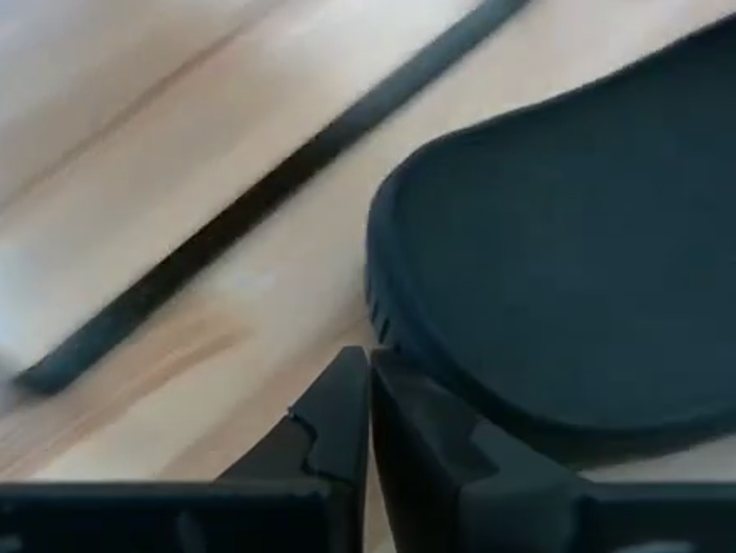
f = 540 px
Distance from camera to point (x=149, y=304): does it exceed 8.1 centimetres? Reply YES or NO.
YES
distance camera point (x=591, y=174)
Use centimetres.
roughly 14.4 centimetres
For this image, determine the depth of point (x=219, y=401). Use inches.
roughly 5.4 inches
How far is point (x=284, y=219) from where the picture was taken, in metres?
roughly 0.162 metres
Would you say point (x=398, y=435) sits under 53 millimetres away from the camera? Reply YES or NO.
NO
